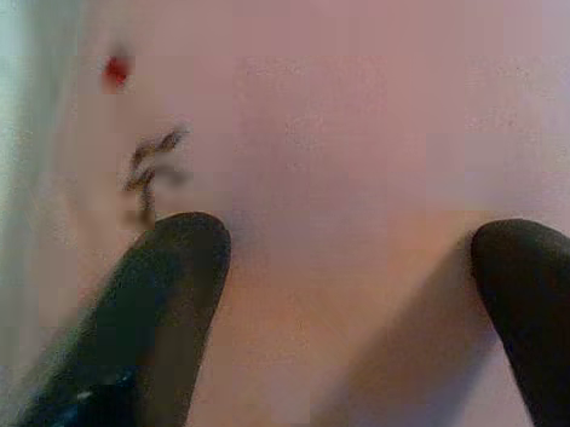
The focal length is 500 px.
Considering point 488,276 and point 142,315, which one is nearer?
point 142,315

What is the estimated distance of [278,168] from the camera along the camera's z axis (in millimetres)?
104

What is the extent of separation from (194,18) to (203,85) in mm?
15

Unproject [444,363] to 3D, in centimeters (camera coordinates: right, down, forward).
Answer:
(3.4, 3.2, 10.3)

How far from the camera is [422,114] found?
0.105m

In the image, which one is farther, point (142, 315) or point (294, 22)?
point (294, 22)

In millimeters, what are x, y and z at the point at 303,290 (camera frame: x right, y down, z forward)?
(4, 17, 105)

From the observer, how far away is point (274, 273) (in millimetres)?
106

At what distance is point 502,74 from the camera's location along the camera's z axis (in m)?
0.104

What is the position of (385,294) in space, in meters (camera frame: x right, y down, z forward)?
(0.021, 0.017, 0.104)

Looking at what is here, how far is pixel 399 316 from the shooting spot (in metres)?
0.104

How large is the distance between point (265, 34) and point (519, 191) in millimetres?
62

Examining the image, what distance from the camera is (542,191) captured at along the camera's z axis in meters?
0.100

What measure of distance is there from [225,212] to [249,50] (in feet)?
0.113

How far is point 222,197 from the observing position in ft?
0.356

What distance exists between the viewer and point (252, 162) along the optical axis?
0.105m

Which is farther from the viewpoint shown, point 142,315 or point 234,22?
point 234,22

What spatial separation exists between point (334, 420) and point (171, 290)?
0.053 metres

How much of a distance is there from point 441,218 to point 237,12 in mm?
60

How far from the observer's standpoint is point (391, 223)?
10.3cm

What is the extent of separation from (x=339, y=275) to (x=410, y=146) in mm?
31
